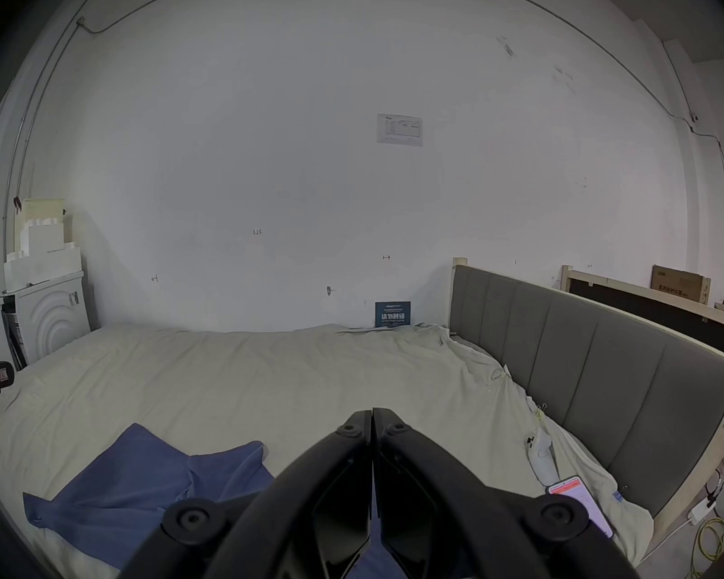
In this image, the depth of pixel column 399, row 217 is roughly 117.9 centimeters.
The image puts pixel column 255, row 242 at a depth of 114.2 centimeters.
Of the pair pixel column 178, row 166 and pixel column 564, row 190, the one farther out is pixel column 564, row 190.
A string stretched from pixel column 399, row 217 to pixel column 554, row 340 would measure 87.6 centimeters.
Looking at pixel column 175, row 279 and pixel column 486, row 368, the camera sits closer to pixel column 486, row 368.
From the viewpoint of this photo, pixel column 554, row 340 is 48.4 centimeters away.
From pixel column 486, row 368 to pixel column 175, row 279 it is 145.6 centimeters.
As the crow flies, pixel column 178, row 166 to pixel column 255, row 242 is 62.6 centimeters.
